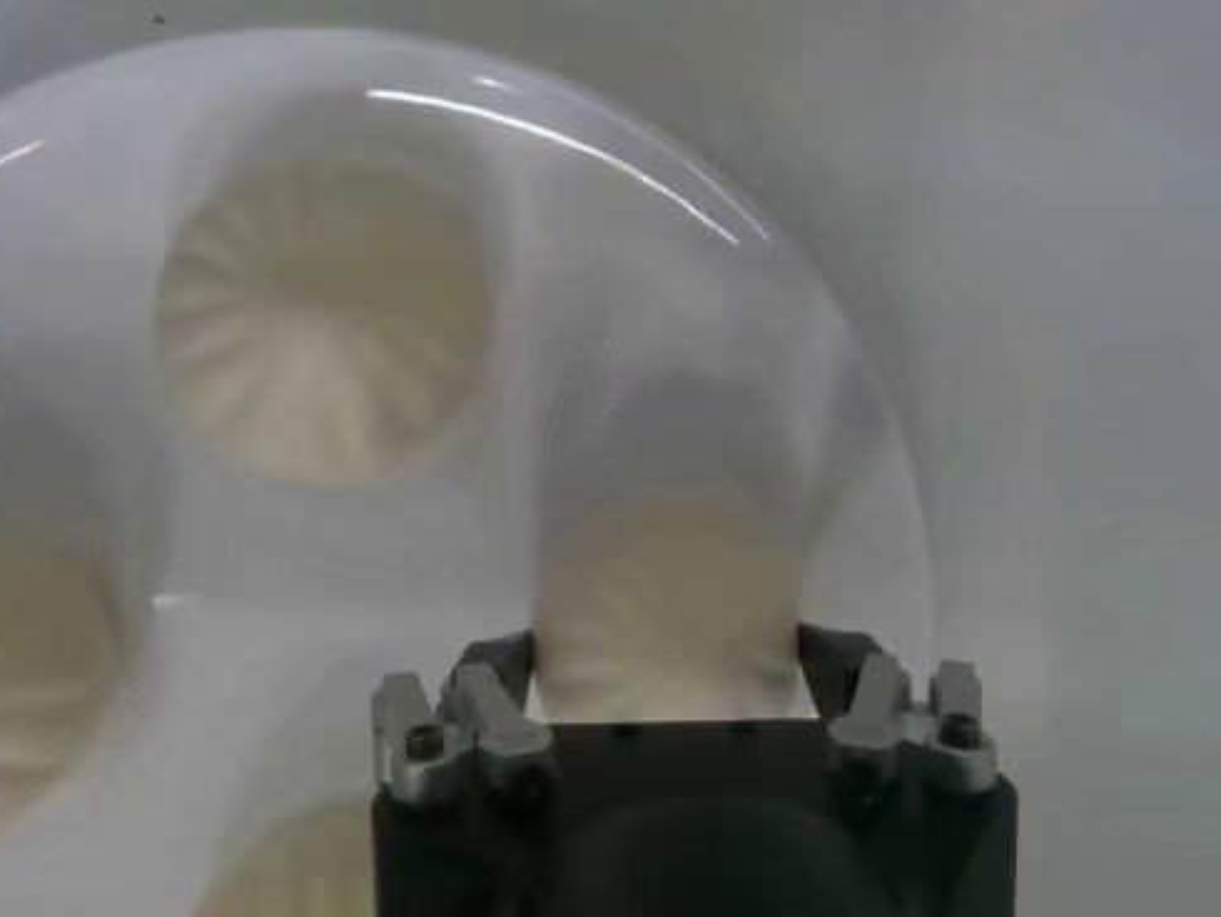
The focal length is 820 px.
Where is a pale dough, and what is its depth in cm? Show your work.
Pixel: (325, 282)
Edge pixels: (158, 323), (487, 323)
Span in the image = 487 - 158 = 329 px
Physical span ≈ 7.7 cm
Depth = focal length · physical span / span in the image = 820 · 7.7 / 329 = 19.2 cm
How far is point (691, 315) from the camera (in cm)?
23.9
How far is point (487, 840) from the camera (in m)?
0.14
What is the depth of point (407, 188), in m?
0.21
